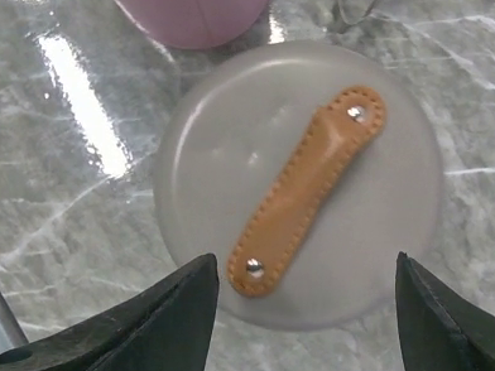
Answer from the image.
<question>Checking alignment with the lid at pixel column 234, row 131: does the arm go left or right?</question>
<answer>Left, no doubt.</answer>
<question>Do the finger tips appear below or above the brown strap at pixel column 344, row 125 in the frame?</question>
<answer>The finger tips appear below the brown strap at pixel column 344, row 125 in the frame.</answer>
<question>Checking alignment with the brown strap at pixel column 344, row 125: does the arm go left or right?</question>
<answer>Right, no doubt.</answer>
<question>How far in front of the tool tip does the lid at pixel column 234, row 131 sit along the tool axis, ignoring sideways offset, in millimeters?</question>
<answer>48 millimeters from the fingertips.</answer>
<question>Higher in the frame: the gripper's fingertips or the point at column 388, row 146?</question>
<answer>In the frame, the point at column 388, row 146 appears higher than the gripper's fingertips.</answer>
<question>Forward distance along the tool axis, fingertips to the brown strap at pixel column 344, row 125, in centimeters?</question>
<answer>Something like 4.6 centimeters.</answer>
